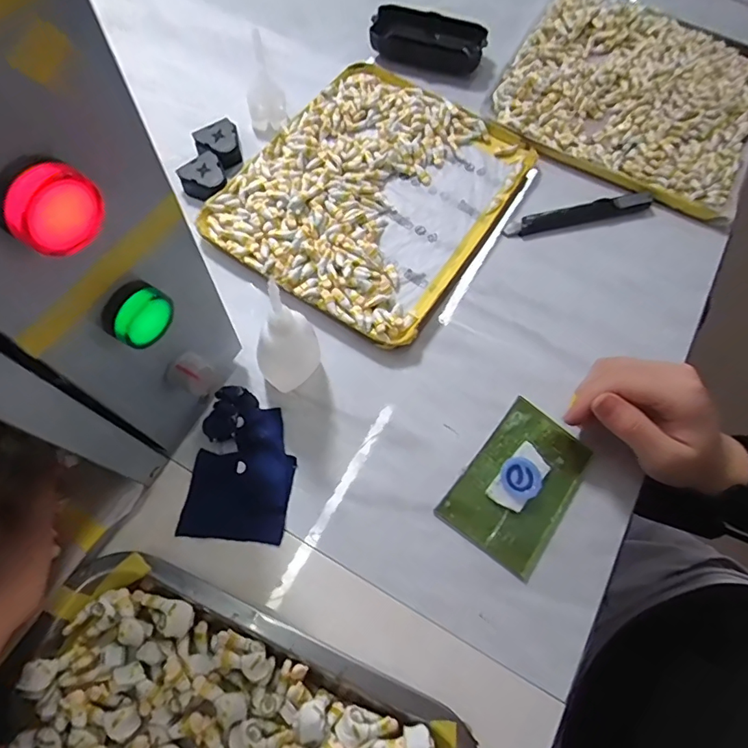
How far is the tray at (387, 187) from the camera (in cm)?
42.4
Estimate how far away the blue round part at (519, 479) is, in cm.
33.3
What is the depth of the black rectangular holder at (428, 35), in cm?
49.4
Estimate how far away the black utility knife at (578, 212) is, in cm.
43.4
